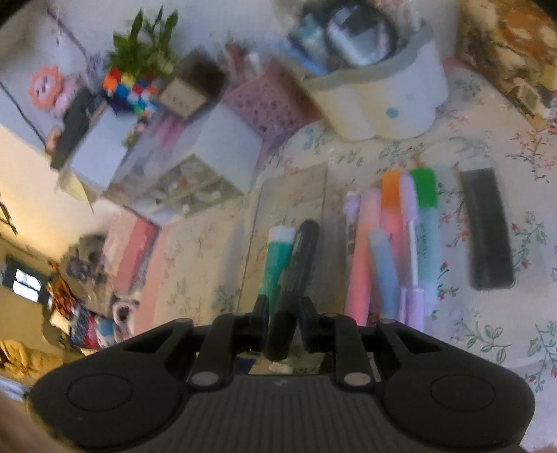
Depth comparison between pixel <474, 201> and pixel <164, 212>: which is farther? Seen from the camera, of pixel <474, 201> and pixel <164, 212> the further one is pixel <164, 212>.
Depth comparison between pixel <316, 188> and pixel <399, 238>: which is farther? Seen from the camera, of pixel <316, 188> and pixel <399, 238> the further one is pixel <316, 188>.
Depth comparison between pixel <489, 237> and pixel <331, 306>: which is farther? Seen from the camera, of pixel <489, 237> and pixel <331, 306> the further one is pixel <331, 306>.
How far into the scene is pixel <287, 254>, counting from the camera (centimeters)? Pixel <287, 254> lies at roughly 21.9cm from the camera.
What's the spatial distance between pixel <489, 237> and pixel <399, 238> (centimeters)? A string stretched from pixel <489, 237> to pixel <399, 238> would measure 7.2cm.
